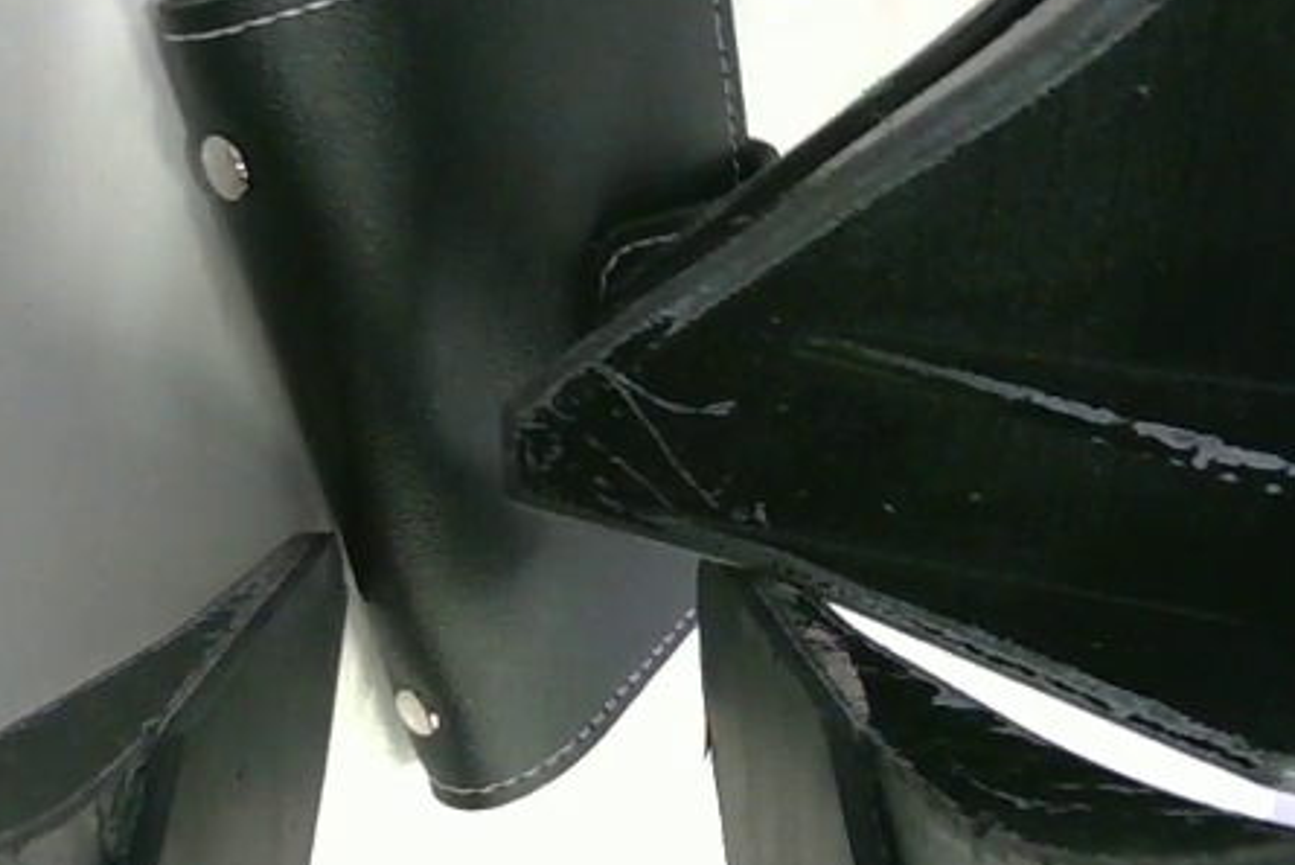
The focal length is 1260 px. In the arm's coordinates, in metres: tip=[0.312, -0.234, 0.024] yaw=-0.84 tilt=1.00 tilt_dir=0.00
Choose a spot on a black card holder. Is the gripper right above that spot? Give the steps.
Black card holder: pixel (461, 77)
Going straight down, the gripper lands at: (513, 557)
Error right in the image ≈ -0.008 m
Error up in the image ≈ 0.054 m
Image right, in the arm's axes = (cos(yaw), sin(yaw)) = (cos(-0.84), sin(-0.84)) = (0.667, -0.745)
Image up, in the arm's axes = (-sin(yaw), cos(yaw)) = (0.745, 0.667)
Move = error right × image right + error up × image up = -0.008 × (0.667, -0.745) + 0.054 × (0.745, 0.667) = (0.035, 0.042) m
Target = tip + move = (0.312, -0.234) + (0.035, 0.042) = (0.347, -0.192) m
Distance to move = √(0.035² + 0.042²) = 0.055 m
Lined up (within 0.02 m)? 0.055 ≥ 0.02, so no
